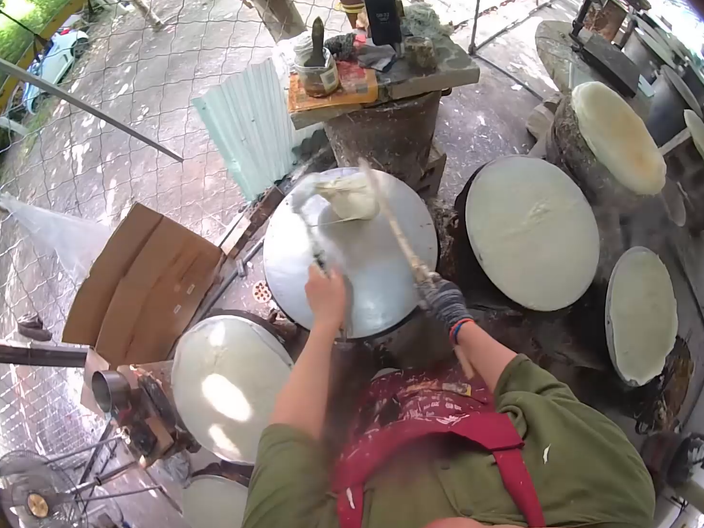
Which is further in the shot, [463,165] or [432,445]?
[463,165]

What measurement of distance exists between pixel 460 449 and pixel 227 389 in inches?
22.43

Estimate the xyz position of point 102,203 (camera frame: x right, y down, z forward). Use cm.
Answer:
(-226.8, -62.0, 194.0)

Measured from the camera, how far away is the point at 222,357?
2.077ft

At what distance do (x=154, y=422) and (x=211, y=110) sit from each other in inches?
37.90

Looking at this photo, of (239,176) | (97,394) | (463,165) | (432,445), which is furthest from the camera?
(463,165)

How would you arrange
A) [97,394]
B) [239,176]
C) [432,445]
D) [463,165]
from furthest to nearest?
[463,165]
[239,176]
[97,394]
[432,445]

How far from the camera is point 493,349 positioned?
1.353 feet

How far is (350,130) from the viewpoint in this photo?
2.397 feet

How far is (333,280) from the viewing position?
51.8 cm

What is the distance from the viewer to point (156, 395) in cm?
69.9

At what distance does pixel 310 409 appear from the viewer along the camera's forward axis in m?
0.41

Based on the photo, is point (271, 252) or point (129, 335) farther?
point (129, 335)

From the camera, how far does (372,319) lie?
0.62m

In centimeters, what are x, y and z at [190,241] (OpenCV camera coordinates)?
(-76.9, -12.2, 125.6)

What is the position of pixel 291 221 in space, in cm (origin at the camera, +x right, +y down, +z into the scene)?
(-14.0, -10.0, 67.6)

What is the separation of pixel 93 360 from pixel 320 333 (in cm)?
132.6

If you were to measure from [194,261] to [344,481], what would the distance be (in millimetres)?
1416

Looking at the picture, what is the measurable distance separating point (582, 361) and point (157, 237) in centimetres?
176.2

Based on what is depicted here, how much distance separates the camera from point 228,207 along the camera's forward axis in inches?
66.89

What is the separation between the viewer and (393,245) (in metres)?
0.64

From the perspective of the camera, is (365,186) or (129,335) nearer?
(365,186)

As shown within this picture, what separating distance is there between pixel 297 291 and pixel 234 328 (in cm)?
18.0
